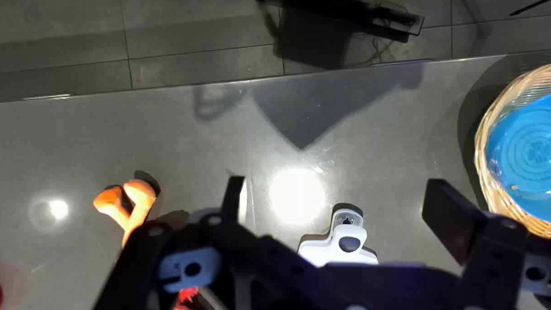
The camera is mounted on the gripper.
What is the distance between the camera and the wicker basket near (482, 169) (cm)? A rough figure will do. Answer in a sentence. The wicker basket near (482, 169) has a depth from the camera of 32 cm.
Which lies at the greater depth: the spot at pixel (506, 63) or the spot at pixel (189, 71)? Answer in a sentence. Comparing how far the spot at pixel (506, 63) and the spot at pixel (189, 71) are from the camera, the farther is the spot at pixel (189, 71).
I want to know how far the blue bowl near (536, 149) is from the camera. I need it in cm. A rough figure will do. Answer in a sentence. The distance from the camera to the blue bowl near (536, 149) is 34 cm.
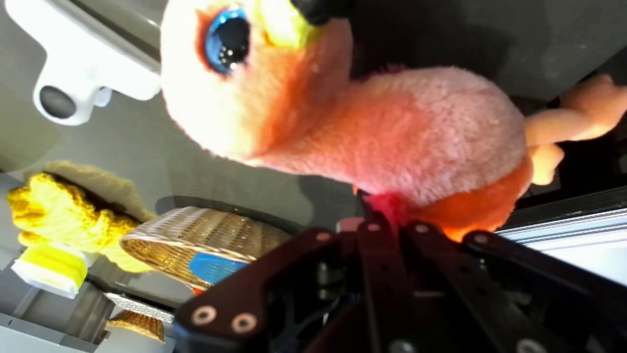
What is the distance between the camera and the spot at pixel (271, 55) (cm)? A rough figure will do. Answer in a sentence. The spot at pixel (271, 55) has a depth from the camera of 11 cm.
Which lies at the greater depth: the spot at pixel (138, 14) or the spot at pixel (256, 299)? Answer in a sentence. Comparing how far the spot at pixel (138, 14) and the spot at pixel (256, 299) are from the camera, the farther is the spot at pixel (138, 14).
I want to know how far the pink tuft near (387, 204) is from the camera. I need it in cm. A rough figure will do. Answer in a sentence. The distance from the camera to the pink tuft near (387, 204) is 15 cm.
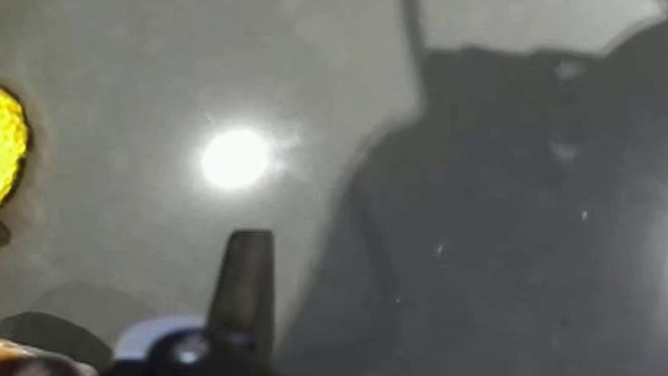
What is the distance between the camera and the spot at pixel (661, 242) (cm)? A rough figure will do. Answer in a sentence. The spot at pixel (661, 242) has a depth from the camera of 44 cm.
Which lies at the greater depth: the spot at pixel (590, 6) or the spot at pixel (217, 195)? Answer in a sentence. Comparing how far the spot at pixel (590, 6) and the spot at pixel (217, 195) are from the camera, the farther is the spot at pixel (217, 195).
I want to know how far the spot at pixel (510, 340) is from the camera. I need it in cm. A rough figure will do. Answer in a sentence. The distance from the camera to the spot at pixel (510, 340) is 49 cm.
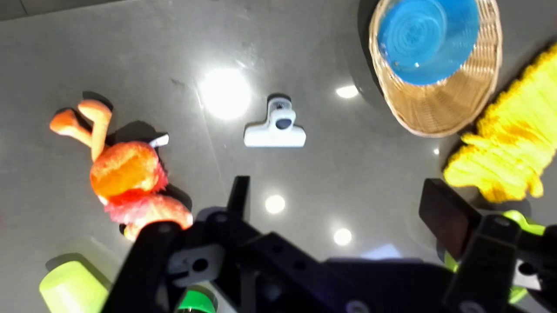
What is the distance between the camera and the spot at pixel (96, 68) (cm)? A rough figure will do. Answer in a sentence. The spot at pixel (96, 68) has a depth from the camera of 38 cm.
Which lies at the greater depth: the white clip near (275, 133) or the yellow knitted cloth near (513, 134)? Answer in a sentence. Comparing how far the white clip near (275, 133) and the yellow knitted cloth near (513, 134) are from the camera, the farther is the yellow knitted cloth.
I want to know how far the dark counter near (331, 165) is from the camera. I need it in cm. A rough figure will do. Answer in a sentence. The distance from the camera to the dark counter near (331, 165) is 51 cm.
